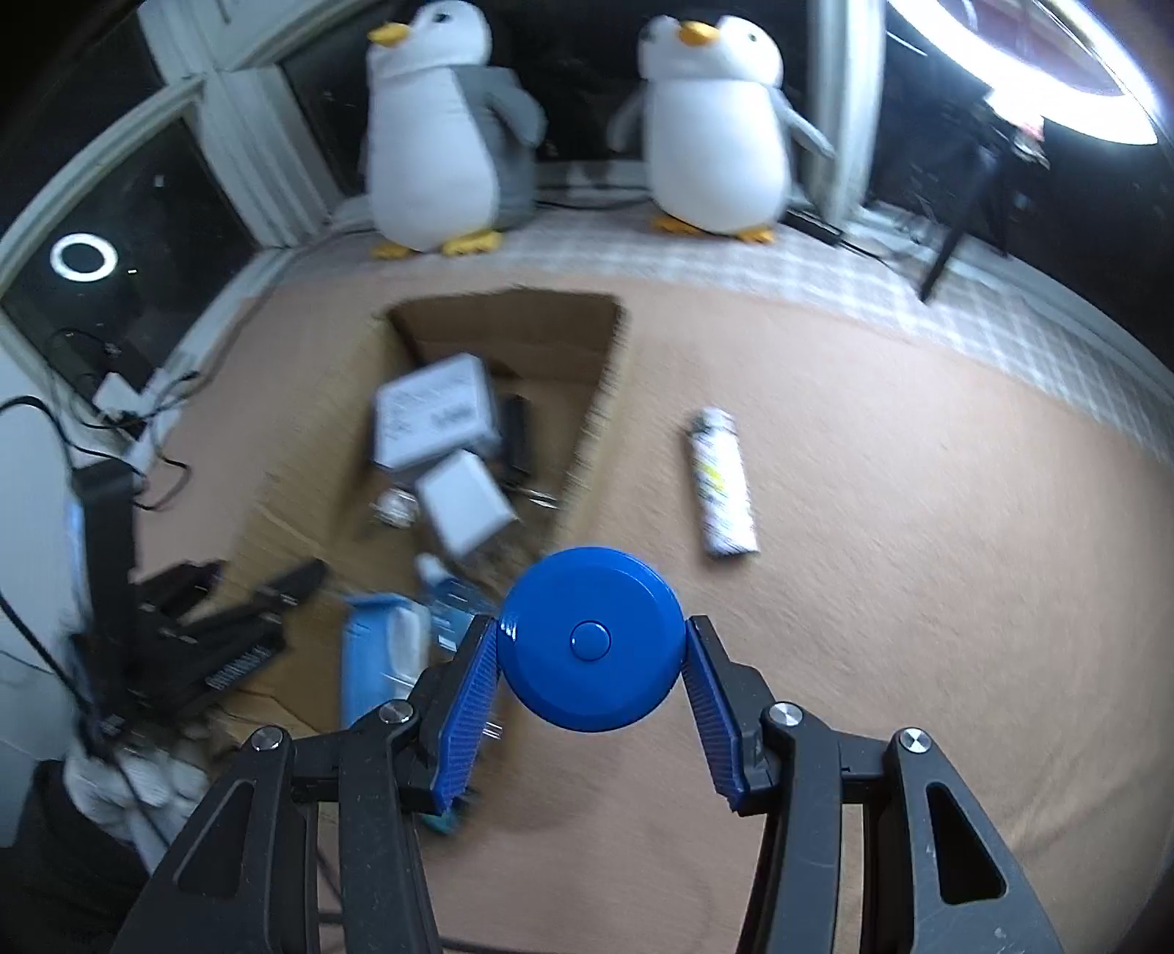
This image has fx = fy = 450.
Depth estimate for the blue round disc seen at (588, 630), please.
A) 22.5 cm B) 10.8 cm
B) 10.8 cm
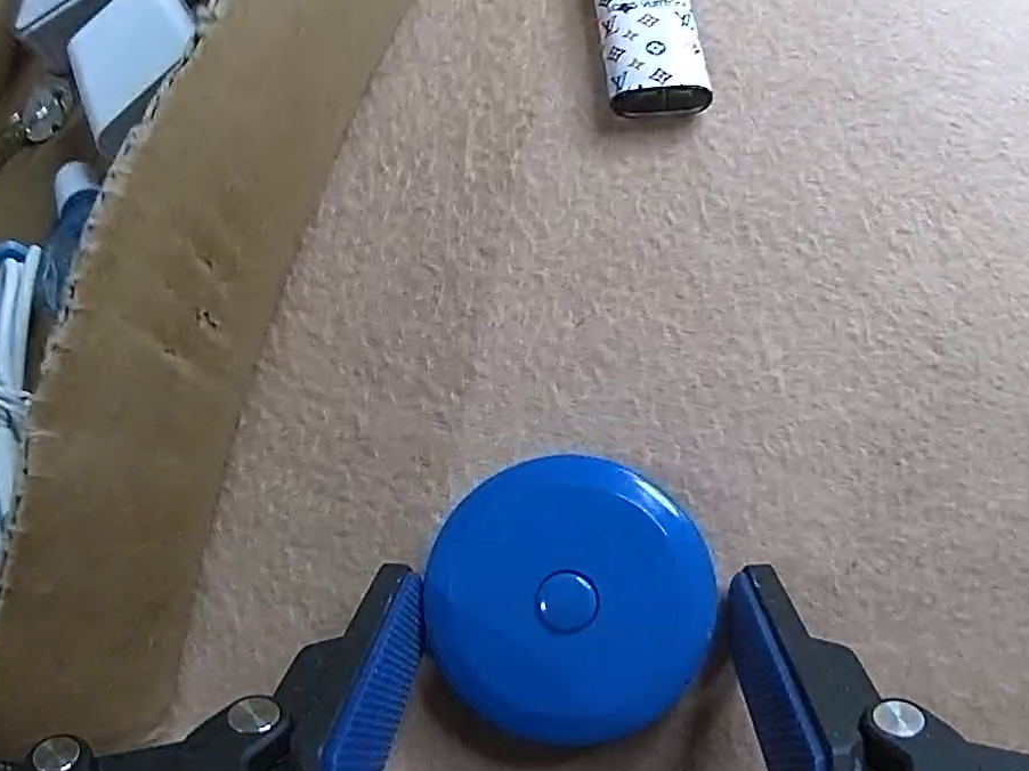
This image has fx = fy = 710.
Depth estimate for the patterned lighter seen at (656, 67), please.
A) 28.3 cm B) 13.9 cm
B) 13.9 cm
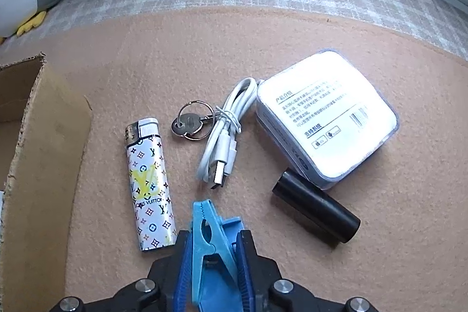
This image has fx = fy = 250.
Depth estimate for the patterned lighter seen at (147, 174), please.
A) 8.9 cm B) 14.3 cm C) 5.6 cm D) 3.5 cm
B) 14.3 cm
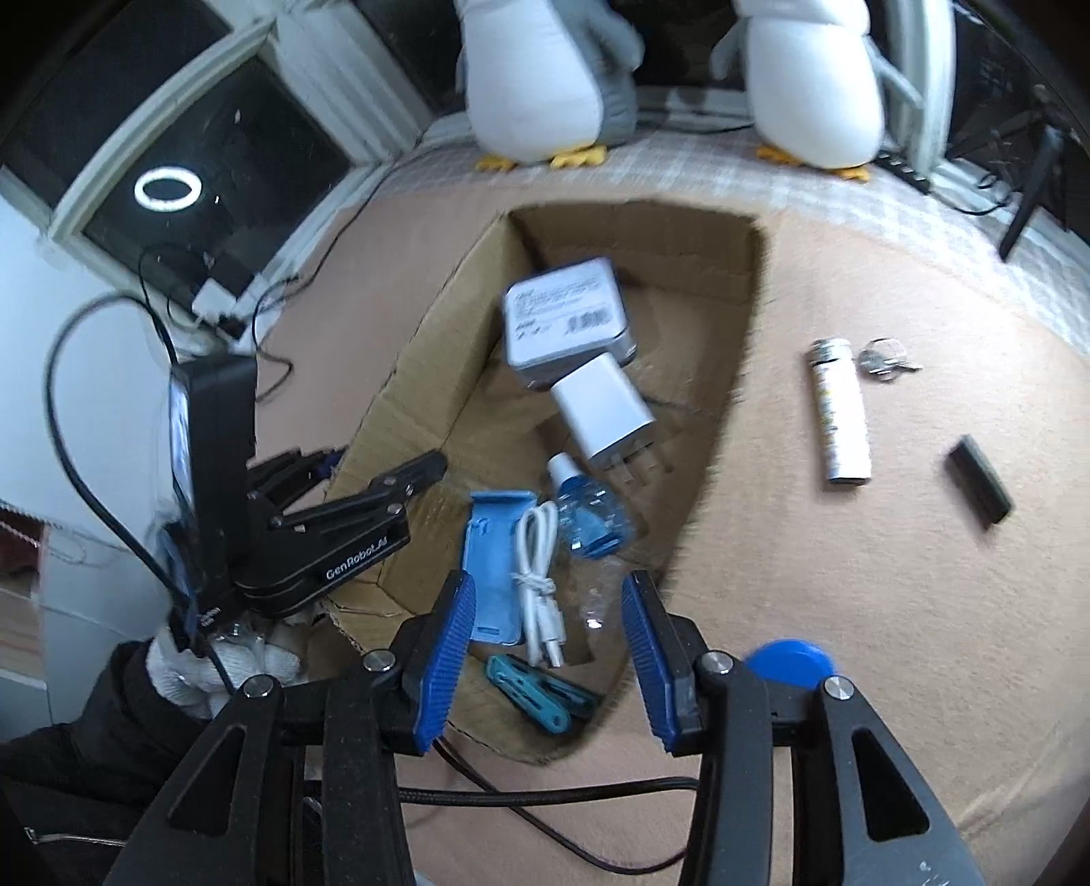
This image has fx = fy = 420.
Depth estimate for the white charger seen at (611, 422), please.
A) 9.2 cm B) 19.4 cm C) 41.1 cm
B) 19.4 cm
